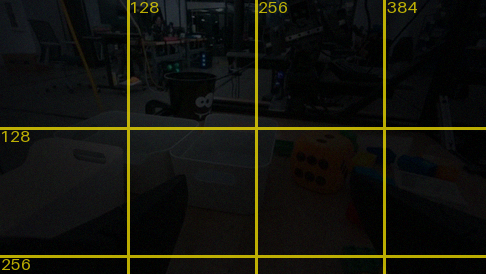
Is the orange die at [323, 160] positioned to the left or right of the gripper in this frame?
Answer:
right
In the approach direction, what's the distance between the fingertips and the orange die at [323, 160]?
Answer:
24.6 centimetres
